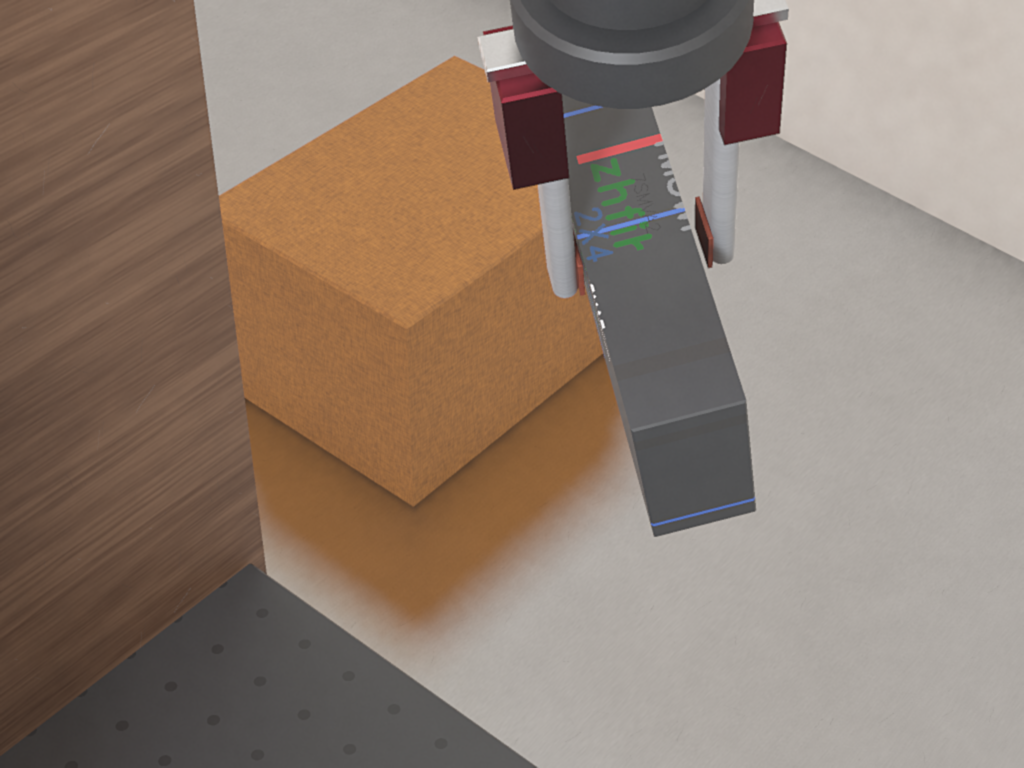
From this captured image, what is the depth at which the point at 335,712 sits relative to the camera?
35.91 inches

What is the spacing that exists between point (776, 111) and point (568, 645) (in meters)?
1.651

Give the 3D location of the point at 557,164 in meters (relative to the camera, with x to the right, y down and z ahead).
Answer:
(0.015, -0.073, 0.558)

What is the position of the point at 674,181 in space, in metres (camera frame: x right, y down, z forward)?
(0.060, -0.075, 0.622)

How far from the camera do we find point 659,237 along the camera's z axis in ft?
2.004

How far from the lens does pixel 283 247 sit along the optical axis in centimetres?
222.1

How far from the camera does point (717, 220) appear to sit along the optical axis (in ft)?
2.014

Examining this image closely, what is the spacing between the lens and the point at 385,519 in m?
2.311

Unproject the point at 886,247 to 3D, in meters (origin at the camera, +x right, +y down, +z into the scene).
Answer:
(0.622, -0.227, 2.783)

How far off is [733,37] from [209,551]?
547mm

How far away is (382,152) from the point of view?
2.387 meters

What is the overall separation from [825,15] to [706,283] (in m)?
2.332

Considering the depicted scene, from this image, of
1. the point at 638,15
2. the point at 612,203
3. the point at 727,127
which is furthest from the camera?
the point at 612,203

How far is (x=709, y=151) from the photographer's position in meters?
0.591

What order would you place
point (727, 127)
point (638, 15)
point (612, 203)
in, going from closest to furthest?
point (638, 15) < point (727, 127) < point (612, 203)

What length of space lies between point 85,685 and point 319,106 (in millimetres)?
2260

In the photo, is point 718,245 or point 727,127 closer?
point 727,127

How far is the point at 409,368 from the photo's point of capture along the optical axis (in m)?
2.154

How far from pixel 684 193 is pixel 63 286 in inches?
86.51

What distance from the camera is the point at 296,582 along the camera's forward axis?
2224 mm

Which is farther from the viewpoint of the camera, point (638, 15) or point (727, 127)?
point (727, 127)

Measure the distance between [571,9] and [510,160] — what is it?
2.77 inches
